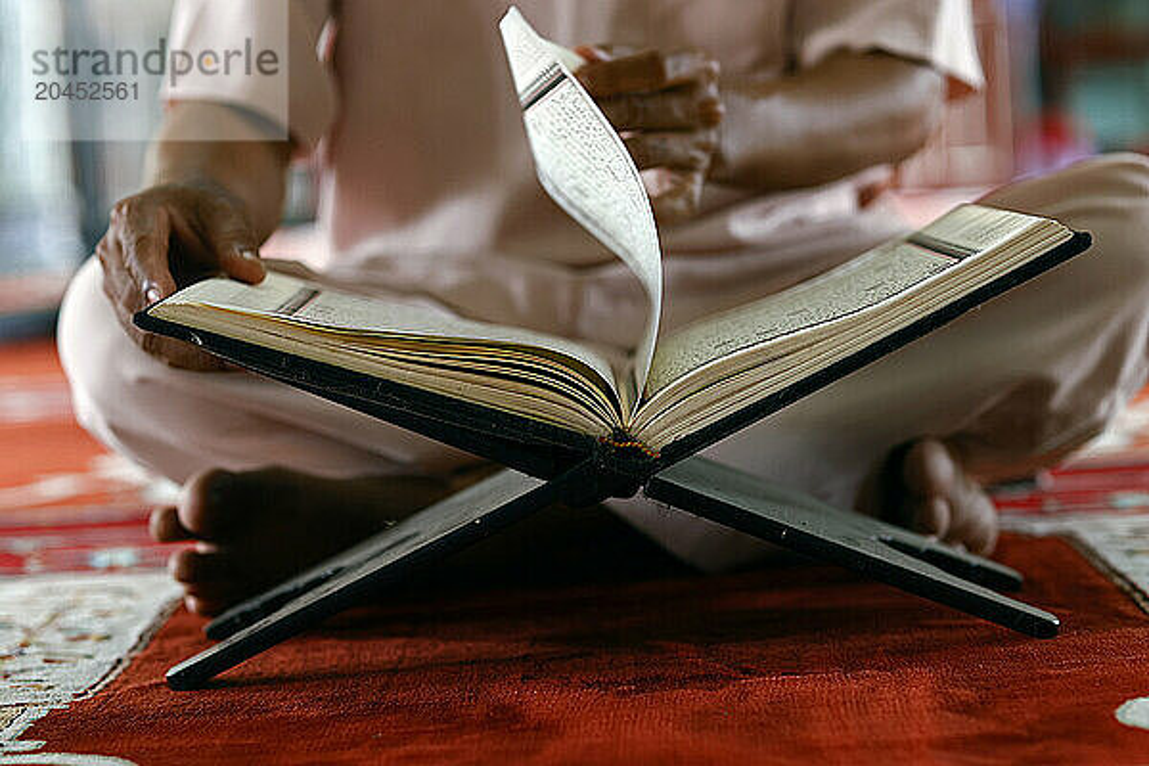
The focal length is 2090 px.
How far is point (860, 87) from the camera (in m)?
1.042
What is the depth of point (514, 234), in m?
1.093
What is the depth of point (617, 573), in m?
0.953
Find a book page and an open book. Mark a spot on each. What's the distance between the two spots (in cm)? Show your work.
Book page: at (370, 315), depth: about 75.4 cm
Open book: at (590, 378), depth: about 71.4 cm
Gap across the image: about 8.2 cm
Depth gap = 75.4 - 71.4 = 4.0 cm
Distance = sqrt(gap across the image^2 + depth gap^2) = sqrt(8.2^2 + 4.0^2) = 9.1 cm
